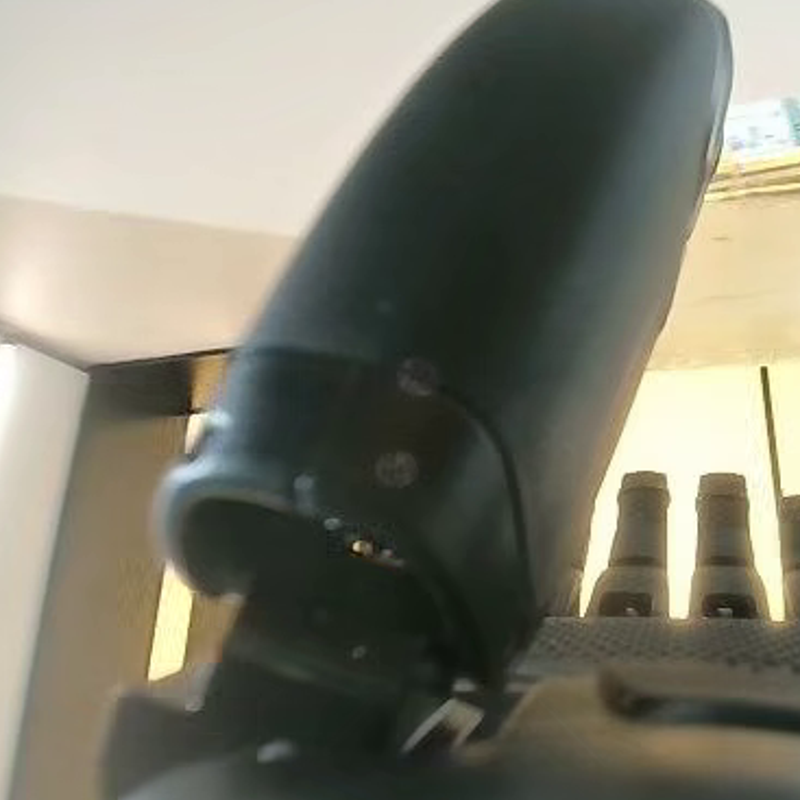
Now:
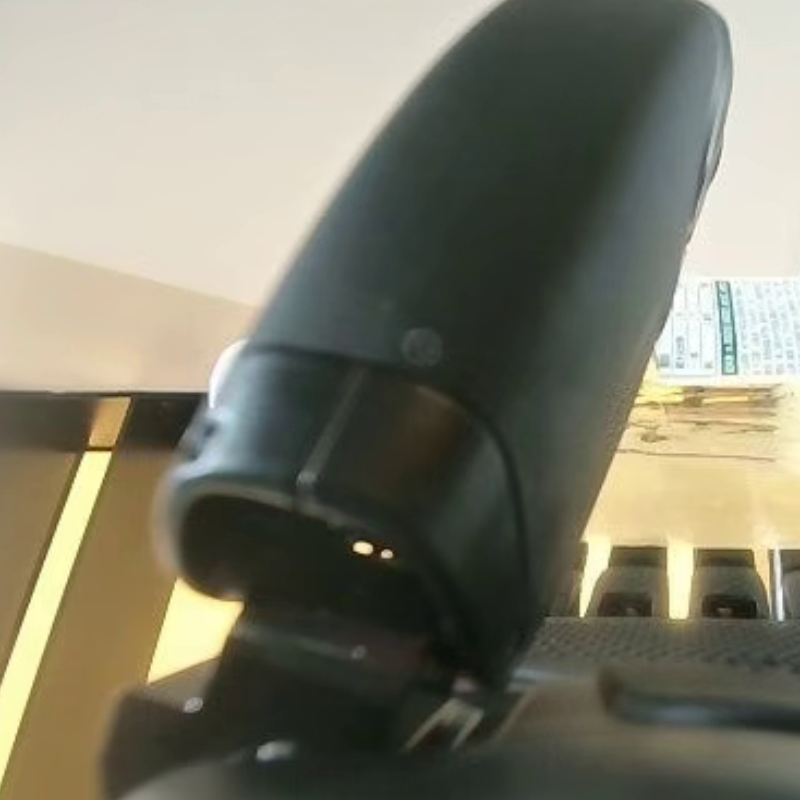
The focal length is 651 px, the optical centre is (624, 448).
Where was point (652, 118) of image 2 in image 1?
on the gripper
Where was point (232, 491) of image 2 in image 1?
on the gripper
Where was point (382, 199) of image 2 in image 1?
on the gripper
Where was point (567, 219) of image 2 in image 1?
on the gripper
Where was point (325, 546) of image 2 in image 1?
on the gripper
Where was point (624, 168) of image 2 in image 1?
on the gripper
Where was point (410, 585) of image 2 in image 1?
on the gripper
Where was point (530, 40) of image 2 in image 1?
on the gripper
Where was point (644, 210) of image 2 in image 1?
on the gripper
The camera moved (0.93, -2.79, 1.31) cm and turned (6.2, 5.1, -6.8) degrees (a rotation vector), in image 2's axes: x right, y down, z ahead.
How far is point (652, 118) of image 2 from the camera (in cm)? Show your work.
Same point in image 1: it moves with the camera, so can't triangulate
Depth by eye ≈ 7.2 cm
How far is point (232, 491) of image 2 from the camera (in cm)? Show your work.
Same point in image 1: it moves with the camera, so can't triangulate
Depth by eye ≈ 5.3 cm
